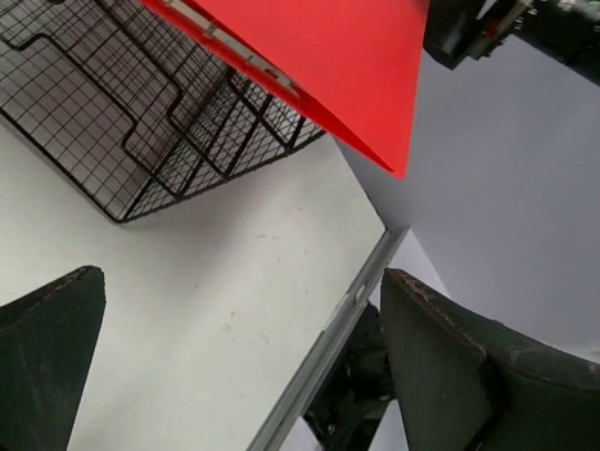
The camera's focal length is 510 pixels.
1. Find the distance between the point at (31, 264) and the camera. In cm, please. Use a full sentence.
The z-distance from the camera to the point at (31, 264) is 38.3cm.
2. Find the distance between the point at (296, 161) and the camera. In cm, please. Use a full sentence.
The z-distance from the camera to the point at (296, 161) is 67.2cm.
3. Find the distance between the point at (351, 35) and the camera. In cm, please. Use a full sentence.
The z-distance from the camera to the point at (351, 35) is 31.5cm.
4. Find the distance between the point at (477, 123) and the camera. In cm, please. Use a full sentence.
The z-distance from the camera to the point at (477, 123) is 70.6cm.
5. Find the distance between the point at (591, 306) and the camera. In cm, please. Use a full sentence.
The z-distance from the camera to the point at (591, 306) is 78.9cm.
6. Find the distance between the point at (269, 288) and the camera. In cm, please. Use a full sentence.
The z-distance from the camera to the point at (269, 288) is 57.6cm.
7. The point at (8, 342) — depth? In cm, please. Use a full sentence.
Relative to the camera, the point at (8, 342) sits at a depth of 8.9cm.
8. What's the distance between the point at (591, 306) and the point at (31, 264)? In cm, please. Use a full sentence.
Between the point at (591, 306) and the point at (31, 264), the distance is 77.1cm.
